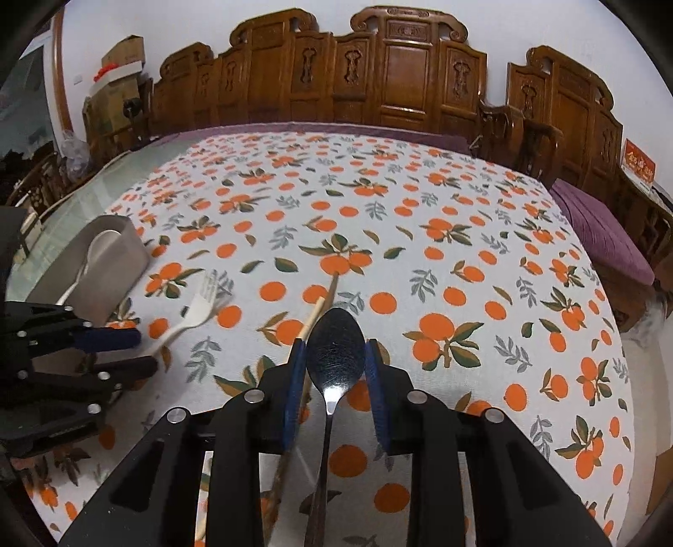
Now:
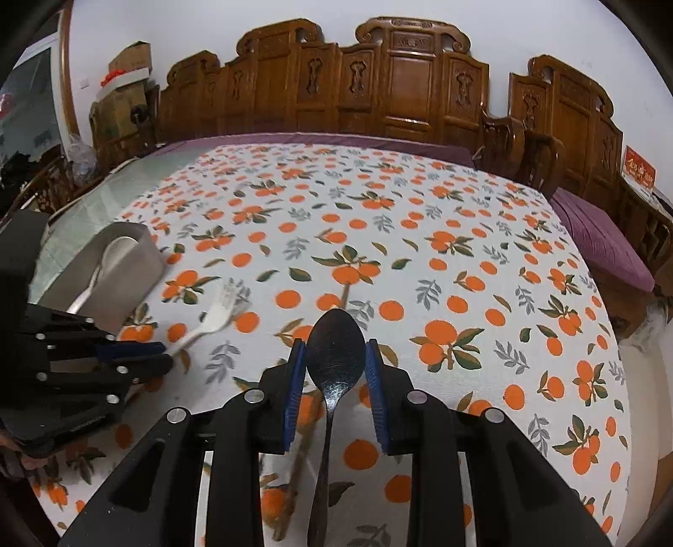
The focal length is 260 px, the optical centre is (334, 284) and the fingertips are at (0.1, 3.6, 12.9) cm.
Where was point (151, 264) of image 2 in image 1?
[135, 257]
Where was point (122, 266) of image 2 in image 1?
[105, 261]
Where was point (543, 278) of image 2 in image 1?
[544, 269]
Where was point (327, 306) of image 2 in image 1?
[314, 298]
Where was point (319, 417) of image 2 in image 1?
[304, 418]
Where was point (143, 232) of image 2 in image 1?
[126, 225]
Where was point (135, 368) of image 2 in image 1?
[118, 373]
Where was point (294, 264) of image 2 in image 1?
[280, 254]
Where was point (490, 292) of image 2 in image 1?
[490, 283]
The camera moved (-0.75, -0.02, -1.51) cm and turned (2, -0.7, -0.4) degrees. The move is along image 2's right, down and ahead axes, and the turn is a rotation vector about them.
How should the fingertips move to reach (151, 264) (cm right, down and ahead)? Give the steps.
In image 1: (135, 257)
Lens distortion: too large to triangulate
Estimated depth ≈ 22.4 cm
Right of the camera ≈ -19.4 cm
Down from the camera ≈ -2.1 cm
Offset = (right, down, depth) - fingertips = (-19.4, -2.1, 22.4) - (0.1, 3.6, 12.9) = (-19.5, -5.7, 9.5) cm
Is that point where the fingertips would close? no
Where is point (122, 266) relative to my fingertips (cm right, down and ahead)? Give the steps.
In image 1: (105, 261)
Lens distortion: too large to triangulate
Estimated depth ≈ 18.6 cm
Right of the camera ≈ -20.3 cm
Down from the camera ≈ -1.6 cm
Offset = (right, down, depth) - fingertips = (-20.3, -1.6, 18.6) - (0.1, 3.6, 12.9) = (-20.4, -5.2, 5.7) cm
Is that point where the fingertips would close? no
